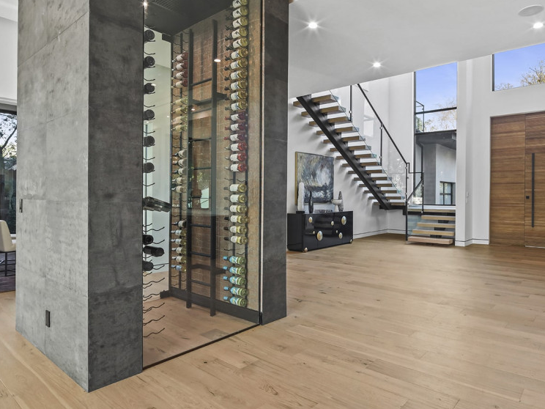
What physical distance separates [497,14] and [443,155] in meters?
8.98

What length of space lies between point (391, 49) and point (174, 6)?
2968 millimetres

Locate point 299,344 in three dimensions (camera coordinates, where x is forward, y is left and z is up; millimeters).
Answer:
(2750, -200, -1005)

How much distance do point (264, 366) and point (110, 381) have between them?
34.2 inches

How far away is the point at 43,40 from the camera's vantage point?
265 cm

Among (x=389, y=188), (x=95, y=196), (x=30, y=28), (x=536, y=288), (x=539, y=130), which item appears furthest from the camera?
(x=389, y=188)

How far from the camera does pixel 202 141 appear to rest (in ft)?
9.74

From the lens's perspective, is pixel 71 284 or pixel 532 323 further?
pixel 532 323

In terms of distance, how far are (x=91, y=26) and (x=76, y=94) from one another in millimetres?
383

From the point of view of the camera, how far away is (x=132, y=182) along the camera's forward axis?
231cm

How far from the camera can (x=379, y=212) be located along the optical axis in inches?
396

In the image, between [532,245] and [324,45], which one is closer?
[324,45]

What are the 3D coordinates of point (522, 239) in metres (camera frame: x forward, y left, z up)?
(7.32, -5.11, -0.71)

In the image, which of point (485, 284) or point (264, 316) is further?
point (485, 284)

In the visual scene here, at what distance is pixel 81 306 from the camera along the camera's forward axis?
2.21 m

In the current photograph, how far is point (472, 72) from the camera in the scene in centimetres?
779

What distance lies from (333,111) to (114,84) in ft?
19.8

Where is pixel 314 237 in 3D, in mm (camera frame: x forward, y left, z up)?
(7292, -829, -642)

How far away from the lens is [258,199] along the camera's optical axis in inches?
124

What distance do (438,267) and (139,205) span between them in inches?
180

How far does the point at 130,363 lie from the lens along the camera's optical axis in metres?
2.33

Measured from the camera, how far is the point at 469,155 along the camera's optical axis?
7.57 m

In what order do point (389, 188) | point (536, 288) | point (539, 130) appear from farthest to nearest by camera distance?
point (389, 188) > point (539, 130) > point (536, 288)
